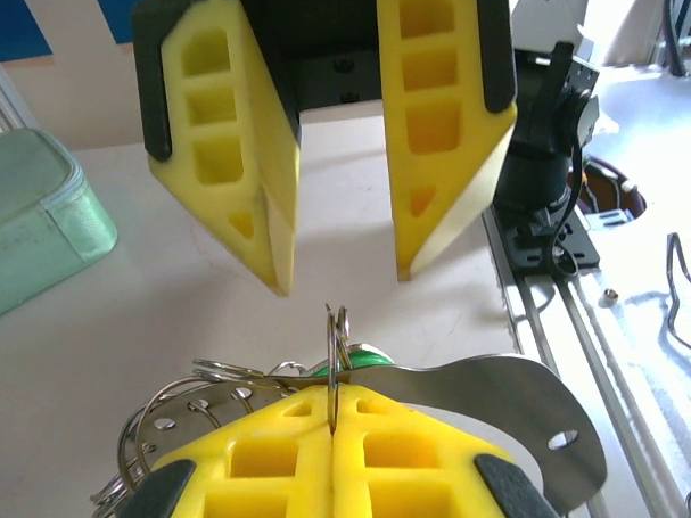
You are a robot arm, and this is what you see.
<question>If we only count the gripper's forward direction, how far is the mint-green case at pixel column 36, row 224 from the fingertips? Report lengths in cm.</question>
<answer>31.9 cm</answer>
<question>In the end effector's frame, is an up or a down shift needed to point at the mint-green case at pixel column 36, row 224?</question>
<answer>down</answer>
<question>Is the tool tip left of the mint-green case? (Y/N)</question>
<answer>N</answer>
